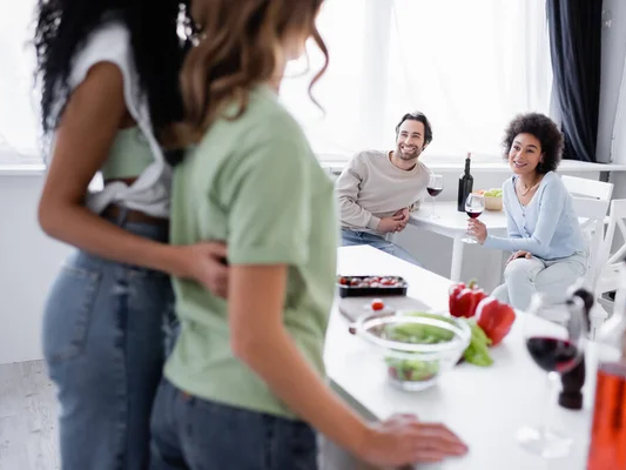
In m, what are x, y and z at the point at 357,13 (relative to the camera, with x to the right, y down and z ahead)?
(0.25, -1.24, 3.66)

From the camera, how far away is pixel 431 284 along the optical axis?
5.85 ft

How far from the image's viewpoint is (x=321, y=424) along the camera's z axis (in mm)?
748

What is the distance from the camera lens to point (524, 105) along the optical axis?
14.0 feet

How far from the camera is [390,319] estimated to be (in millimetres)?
1224

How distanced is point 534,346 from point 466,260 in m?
3.22

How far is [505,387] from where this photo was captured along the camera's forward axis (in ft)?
3.77

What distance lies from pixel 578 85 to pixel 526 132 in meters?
1.62

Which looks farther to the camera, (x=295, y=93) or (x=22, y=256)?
(x=295, y=93)

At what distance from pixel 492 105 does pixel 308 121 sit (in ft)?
4.23

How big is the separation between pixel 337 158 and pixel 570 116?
5.86 ft

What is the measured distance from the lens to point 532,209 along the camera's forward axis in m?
2.92

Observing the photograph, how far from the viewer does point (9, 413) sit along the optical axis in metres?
2.58

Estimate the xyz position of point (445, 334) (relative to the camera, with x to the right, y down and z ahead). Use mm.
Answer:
(238, 178, 1171)

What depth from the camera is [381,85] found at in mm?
3829

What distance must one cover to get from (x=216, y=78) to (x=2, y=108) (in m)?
2.59

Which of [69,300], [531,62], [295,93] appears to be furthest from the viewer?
[531,62]

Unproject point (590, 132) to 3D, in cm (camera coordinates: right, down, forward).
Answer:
(191, -71, 448)

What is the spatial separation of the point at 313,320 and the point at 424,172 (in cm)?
265

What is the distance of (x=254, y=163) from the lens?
69cm

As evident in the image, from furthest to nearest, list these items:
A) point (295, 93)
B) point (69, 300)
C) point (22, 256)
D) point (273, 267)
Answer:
1. point (295, 93)
2. point (22, 256)
3. point (69, 300)
4. point (273, 267)

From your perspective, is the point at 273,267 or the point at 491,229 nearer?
the point at 273,267

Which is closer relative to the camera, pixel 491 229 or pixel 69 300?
pixel 69 300
